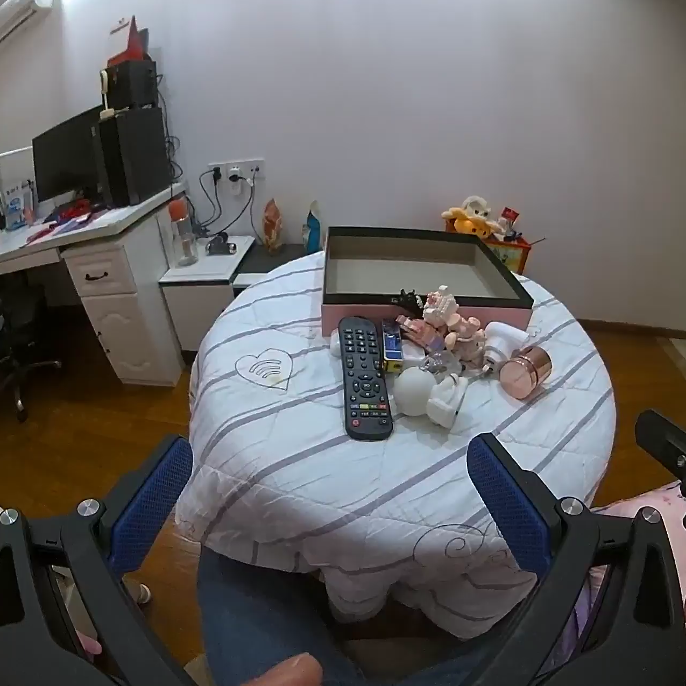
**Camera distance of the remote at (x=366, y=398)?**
That's 0.315 m.

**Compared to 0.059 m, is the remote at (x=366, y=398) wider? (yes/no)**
No.

